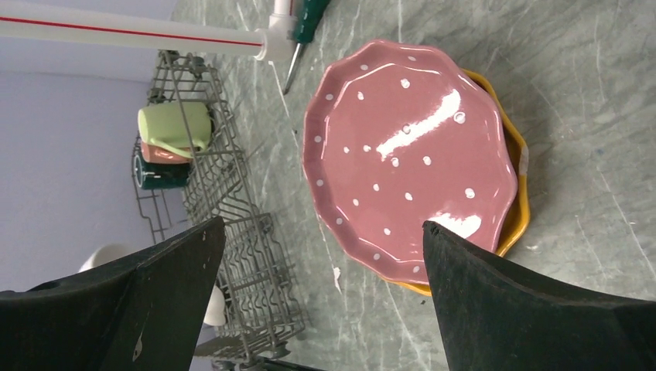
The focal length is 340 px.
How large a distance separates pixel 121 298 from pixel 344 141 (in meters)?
0.247

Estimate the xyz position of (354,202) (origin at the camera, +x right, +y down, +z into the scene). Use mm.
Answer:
(20, 18, 320)

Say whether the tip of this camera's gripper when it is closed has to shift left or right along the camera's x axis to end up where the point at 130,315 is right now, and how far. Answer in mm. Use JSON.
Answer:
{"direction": "left", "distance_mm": 44}

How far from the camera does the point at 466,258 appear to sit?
0.321 ft

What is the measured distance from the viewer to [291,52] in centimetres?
38.9

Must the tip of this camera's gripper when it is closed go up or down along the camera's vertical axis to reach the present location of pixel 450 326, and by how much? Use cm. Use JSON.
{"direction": "down", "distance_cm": 2.9}

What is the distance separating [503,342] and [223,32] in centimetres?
35.4

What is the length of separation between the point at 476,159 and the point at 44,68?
948mm

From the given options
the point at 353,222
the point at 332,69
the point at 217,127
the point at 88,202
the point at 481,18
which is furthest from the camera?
the point at 88,202

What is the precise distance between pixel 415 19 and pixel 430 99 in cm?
8.5

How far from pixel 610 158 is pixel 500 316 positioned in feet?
0.578

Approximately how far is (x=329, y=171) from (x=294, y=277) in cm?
21.1

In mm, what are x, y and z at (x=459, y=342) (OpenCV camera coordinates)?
(39, 49, 103)

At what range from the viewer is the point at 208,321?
653 mm

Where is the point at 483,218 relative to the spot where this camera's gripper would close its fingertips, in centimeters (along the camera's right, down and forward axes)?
(10.9, 0.5, 8.1)

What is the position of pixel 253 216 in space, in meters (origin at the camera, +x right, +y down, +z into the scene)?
(-0.119, 0.048, 0.496)

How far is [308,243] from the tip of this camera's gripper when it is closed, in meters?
0.296

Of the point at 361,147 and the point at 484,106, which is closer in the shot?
the point at 484,106

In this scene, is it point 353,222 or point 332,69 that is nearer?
point 332,69

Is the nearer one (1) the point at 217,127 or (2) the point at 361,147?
(2) the point at 361,147

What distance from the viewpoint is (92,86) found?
82.1 centimetres

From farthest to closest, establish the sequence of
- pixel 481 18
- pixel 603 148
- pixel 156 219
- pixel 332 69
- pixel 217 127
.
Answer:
pixel 156 219
pixel 217 127
pixel 332 69
pixel 481 18
pixel 603 148

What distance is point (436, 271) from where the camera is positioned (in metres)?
0.126

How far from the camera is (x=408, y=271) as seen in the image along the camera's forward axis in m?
0.285

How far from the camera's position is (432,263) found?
131 millimetres

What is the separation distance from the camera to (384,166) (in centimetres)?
28.3

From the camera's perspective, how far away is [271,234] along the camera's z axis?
50.5cm
